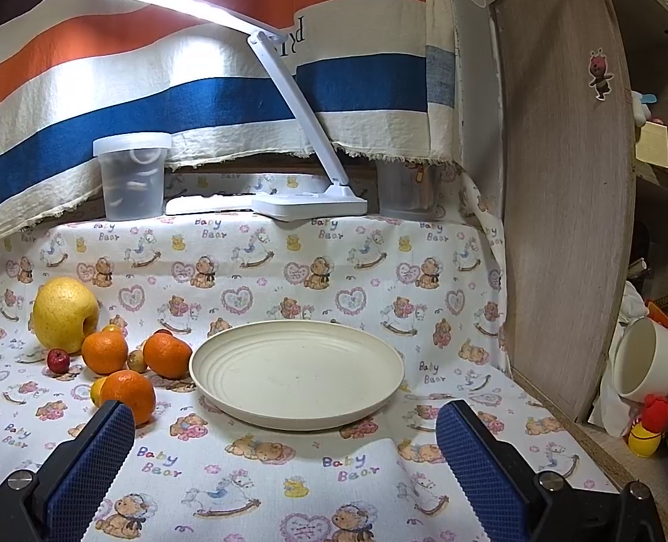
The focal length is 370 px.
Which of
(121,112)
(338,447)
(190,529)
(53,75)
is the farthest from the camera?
(121,112)

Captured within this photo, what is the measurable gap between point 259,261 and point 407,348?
0.640 feet

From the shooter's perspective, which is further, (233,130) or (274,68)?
(233,130)

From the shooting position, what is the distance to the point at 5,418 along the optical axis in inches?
7.79

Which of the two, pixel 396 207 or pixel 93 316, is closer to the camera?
pixel 93 316

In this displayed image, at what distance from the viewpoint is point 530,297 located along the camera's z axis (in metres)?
0.377

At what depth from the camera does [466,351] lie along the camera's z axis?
0.429 m

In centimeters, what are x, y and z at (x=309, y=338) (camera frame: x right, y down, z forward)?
(-2.8, 7.7, 41.1)

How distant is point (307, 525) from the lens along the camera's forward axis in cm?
16.9

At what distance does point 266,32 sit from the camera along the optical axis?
34.1 centimetres

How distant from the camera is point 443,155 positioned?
1.134 feet

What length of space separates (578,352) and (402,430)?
0.192m

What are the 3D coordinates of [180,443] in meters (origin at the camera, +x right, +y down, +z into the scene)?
(-0.110, 0.127, 0.228)

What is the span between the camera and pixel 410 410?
0.316m

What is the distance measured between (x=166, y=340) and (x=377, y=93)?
13.05 inches

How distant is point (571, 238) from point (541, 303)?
8.2 cm

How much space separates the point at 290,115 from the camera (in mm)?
480

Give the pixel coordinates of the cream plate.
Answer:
(219, 389)
